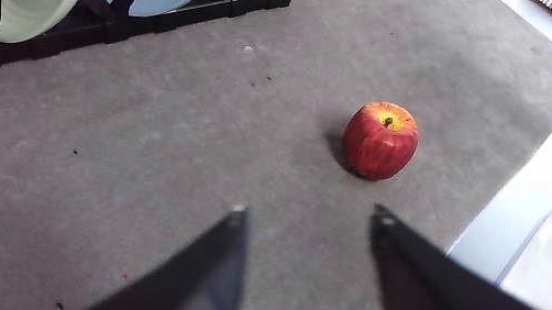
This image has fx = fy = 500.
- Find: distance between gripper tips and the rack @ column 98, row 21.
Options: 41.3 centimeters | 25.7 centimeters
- 41.3 centimeters
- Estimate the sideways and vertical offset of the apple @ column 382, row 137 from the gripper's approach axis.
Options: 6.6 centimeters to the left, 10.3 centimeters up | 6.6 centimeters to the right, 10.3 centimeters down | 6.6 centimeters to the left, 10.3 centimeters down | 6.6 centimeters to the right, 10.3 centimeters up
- 6.6 centimeters to the right, 10.3 centimeters down
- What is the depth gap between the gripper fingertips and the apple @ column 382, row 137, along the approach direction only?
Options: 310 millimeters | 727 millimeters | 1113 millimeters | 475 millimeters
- 310 millimeters
